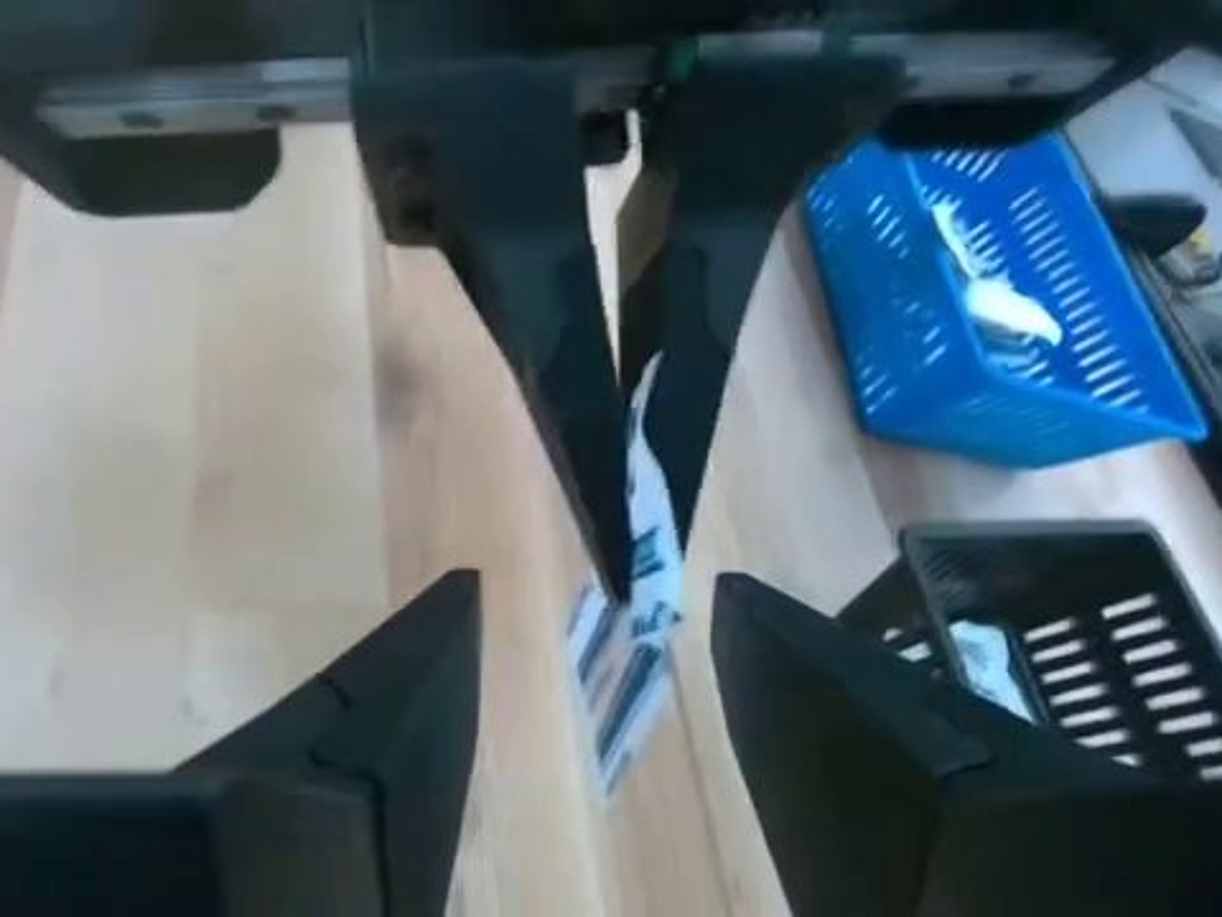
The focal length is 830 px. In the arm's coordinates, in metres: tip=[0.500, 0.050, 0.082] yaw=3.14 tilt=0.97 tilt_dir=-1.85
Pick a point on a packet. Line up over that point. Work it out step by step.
Packet: pixel (640, 604)
Spot straight below the gripper: (411, 749)
Error right in the image ≈ 0.010 m
Error up in the image ≈ 0.003 m
Image right, in the arm's axes = (cos(yaw), sin(yaw)) = (cos(3.14), sin(3.14)) = (-1.000, 0.002)
Image up, in the arm's axes = (-sin(yaw), cos(yaw)) = (-0.002, -1.000)
Move = error right * image right + error up * image up = 0.010 * (-1.000, 0.002) + 0.003 * (-0.002, -1.000) = (-0.010, -0.003) m
Goal = tip + move = (0.500, 0.050) + (-0.010, -0.003) = (0.490, 0.047) m
Distance to move = sqrt((-0.010)^2 + (-0.003)^2) = 0.010 m
Already lined up (within 0.02 m)? 0.010 < 0.02, so yes
